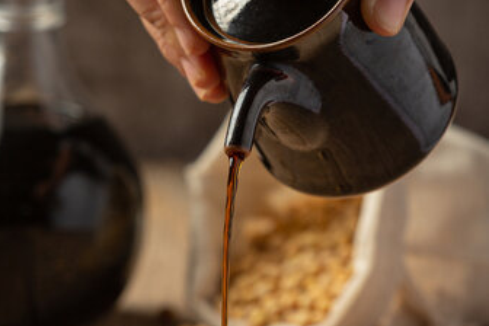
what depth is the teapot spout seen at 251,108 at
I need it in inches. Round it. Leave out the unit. 24
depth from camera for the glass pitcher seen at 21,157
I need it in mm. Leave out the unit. 823
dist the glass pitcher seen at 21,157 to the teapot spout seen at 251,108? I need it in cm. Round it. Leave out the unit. 24
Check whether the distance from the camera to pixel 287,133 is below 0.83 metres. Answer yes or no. Yes.
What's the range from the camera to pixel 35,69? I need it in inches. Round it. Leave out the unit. 33
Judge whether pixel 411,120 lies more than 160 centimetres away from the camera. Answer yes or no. No.
